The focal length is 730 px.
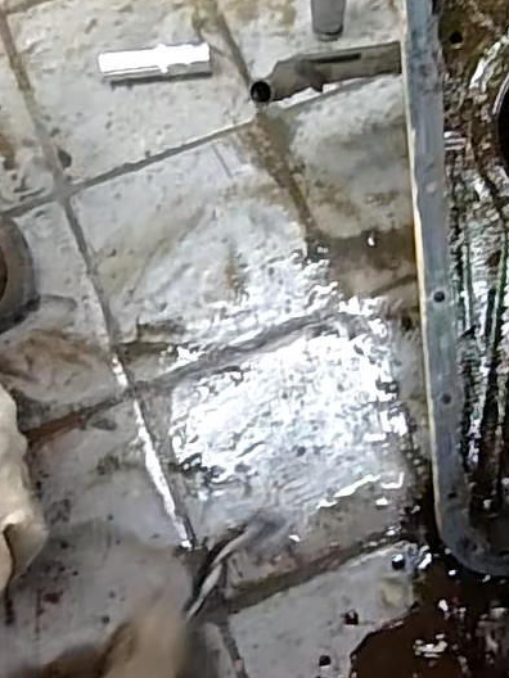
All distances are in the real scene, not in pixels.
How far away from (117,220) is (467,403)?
0.917 ft

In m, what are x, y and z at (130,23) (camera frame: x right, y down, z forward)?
(-0.091, -0.240, 0.566)

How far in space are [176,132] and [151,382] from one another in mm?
184

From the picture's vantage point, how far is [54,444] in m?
0.51

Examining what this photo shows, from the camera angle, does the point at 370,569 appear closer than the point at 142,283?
Yes

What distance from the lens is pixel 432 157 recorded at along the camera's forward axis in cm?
37.9

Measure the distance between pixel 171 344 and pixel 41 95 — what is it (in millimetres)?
213

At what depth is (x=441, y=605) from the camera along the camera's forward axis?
46.4 cm

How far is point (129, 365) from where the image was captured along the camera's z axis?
51.5cm

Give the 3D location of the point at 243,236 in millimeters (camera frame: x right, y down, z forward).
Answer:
(-6, -73, 526)

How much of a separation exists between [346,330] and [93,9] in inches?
12.36

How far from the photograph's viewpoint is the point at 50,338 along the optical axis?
0.52m

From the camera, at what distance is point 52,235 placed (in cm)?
53.6

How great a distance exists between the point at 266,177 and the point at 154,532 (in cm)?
25.8

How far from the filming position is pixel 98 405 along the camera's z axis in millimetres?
511

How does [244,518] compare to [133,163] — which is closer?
[244,518]

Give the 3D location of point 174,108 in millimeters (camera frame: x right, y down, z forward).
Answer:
(-57, -171, 548)

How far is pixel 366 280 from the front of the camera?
0.51 meters

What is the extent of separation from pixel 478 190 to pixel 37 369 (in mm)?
314

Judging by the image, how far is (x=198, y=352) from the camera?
51.4 cm
